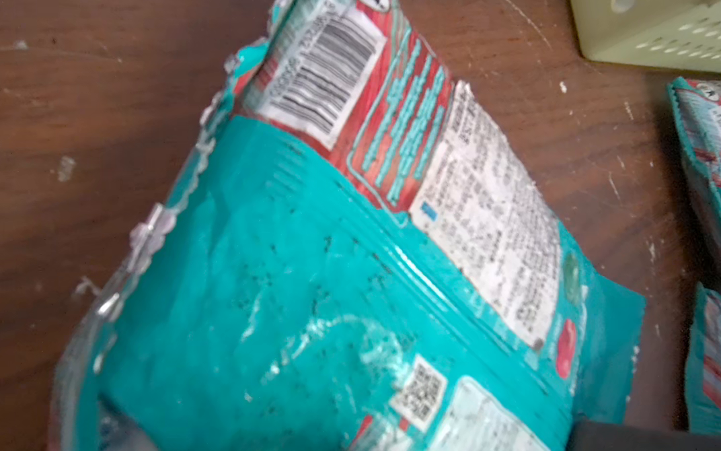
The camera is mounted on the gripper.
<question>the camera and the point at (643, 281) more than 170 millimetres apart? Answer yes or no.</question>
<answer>Yes</answer>
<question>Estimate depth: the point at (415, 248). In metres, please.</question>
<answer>0.103 metres</answer>
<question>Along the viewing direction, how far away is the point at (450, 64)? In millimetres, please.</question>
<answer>169 millimetres</answer>
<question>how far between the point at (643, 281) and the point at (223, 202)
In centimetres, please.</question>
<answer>21.6 centimetres</answer>
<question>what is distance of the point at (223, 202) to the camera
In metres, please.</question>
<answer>0.083 metres</answer>
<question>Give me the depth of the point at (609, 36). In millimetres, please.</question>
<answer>211 millimetres</answer>
